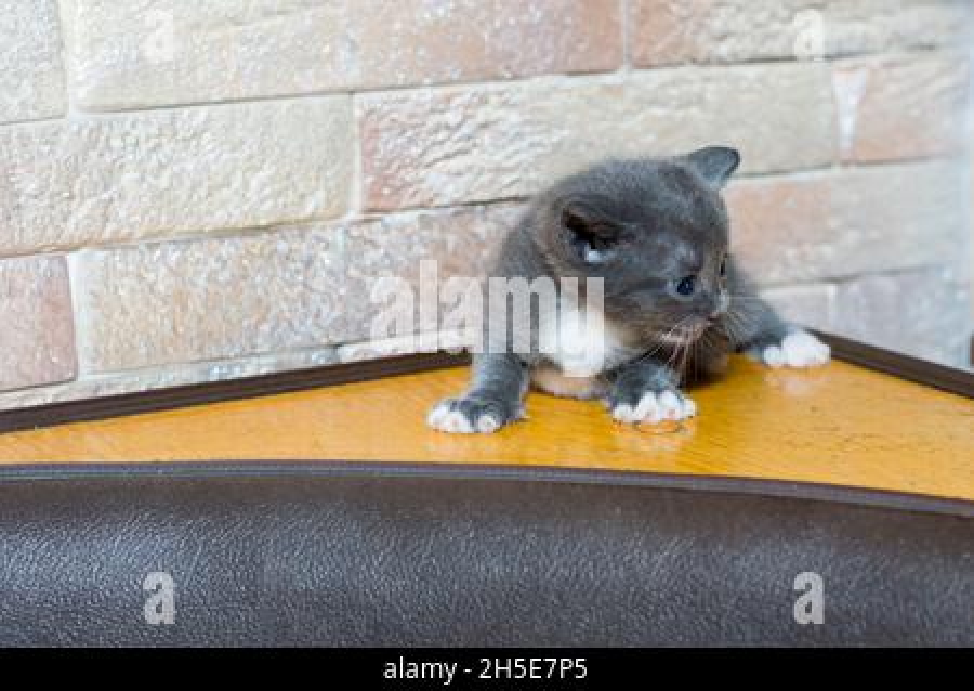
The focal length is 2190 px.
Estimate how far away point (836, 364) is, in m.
0.891
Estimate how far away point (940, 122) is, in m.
0.993
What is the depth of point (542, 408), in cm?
83.8
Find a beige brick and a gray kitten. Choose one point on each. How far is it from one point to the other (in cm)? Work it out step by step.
Beige brick: pixel (587, 131), depth ≈ 92.4 cm
Gray kitten: pixel (641, 295), depth ≈ 80.6 cm
Difference across the image ≈ 7.3 cm
Depth difference = 92.4 - 80.6 = 11.8 cm
Total distance = √(difference across the image² + depth difference²) = √(7.3² + 11.8²) = 13.9 cm
